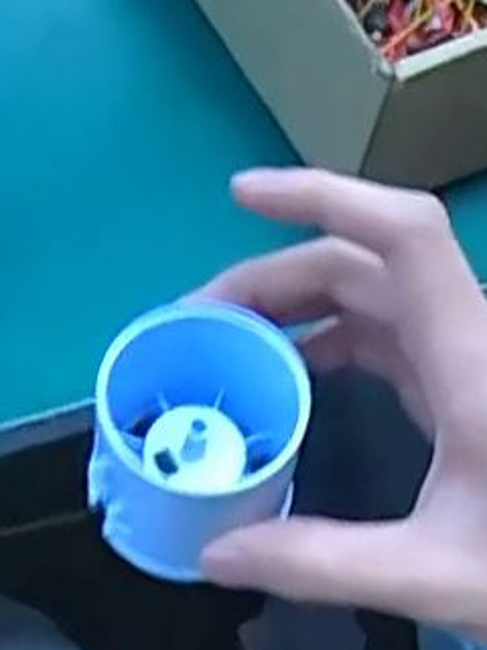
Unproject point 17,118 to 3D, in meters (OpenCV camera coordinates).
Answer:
(-0.080, -0.073, 0.397)

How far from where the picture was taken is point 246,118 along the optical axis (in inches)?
15.10

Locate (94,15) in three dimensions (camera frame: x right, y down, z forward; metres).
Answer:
(-0.055, -0.113, 0.414)

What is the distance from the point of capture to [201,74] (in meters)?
0.393

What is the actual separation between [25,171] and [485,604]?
0.208m

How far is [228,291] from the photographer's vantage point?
0.959 ft

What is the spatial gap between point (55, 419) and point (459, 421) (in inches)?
4.79

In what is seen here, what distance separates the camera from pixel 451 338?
26.3 cm

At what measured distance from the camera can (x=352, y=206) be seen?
0.263 metres

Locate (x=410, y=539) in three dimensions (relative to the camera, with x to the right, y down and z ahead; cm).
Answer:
(3.9, 5.0, 26.8)

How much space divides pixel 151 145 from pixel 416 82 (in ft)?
0.354

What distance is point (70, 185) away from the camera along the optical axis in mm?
379

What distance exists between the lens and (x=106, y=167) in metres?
0.383

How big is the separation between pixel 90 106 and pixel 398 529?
0.200 meters

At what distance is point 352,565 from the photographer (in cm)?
26.8

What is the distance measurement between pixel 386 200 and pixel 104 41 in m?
0.183

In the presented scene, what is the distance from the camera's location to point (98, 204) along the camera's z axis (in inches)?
14.79

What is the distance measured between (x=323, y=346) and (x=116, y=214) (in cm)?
9.2
